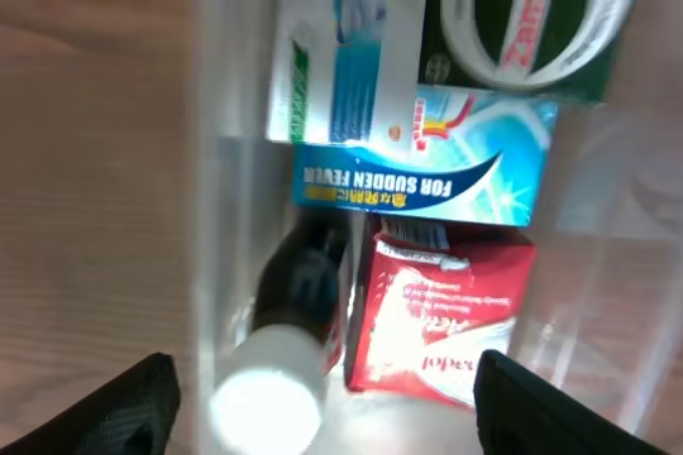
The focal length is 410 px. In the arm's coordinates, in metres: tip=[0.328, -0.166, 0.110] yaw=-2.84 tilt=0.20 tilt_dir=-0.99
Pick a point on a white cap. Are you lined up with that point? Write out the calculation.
White cap: at (266, 415)
Going straight down, the gripper lands at: (327, 233)
Offset right in the image ~ -0.011 m
Offset up in the image ~ -0.016 m
Image right, in the arm's axes = (cos(yaw), sin(yaw)) = (cos(-2.84), sin(-2.84)) = (-0.955, -0.297)
Image up, in the arm's axes = (-sin(yaw), cos(yaw)) = (0.297, -0.955)
Move = offset right * image right + offset up * image up = -0.011 * (-0.955, -0.297) + (-0.016) * (0.297, -0.955) = (0.006, 0.019) m
Target = tip + move = (0.328, -0.166) + (0.006, 0.019) = (0.334, -0.147) m
Length of the move = sqrt(0.006**2 + 0.019**2) = 0.01992 m
Lined up (within 0.02 m)? 0.01992 < 0.02, so yes
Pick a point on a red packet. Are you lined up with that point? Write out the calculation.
Red packet: at (443, 292)
Going straight down, the gripper lands at: (327, 233)
Offset right in the image ~ 0.050 m
Offset up in the image ~ -0.012 m
Image right, in the arm's axes = (cos(yaw), sin(yaw)) = (cos(-2.84), sin(-2.84)) = (-0.955, -0.297)
Image up, in the arm's axes = (-sin(yaw), cos(yaw)) = (0.297, -0.955)
Move = offset right * image right + offset up * image up = 0.050 * (-0.955, -0.297) + (-0.012) * (0.297, -0.955) = (-0.051, -0.003) m
Target = tip + move = (0.328, -0.166) + (-0.051, -0.003) = (0.277, -0.169) m
Length of the move = sqrt((-0.051)**2 + (-0.003)**2) = 0.051 m
Lined up (within 0.02 m)? 0.051 >= 0.02, so no
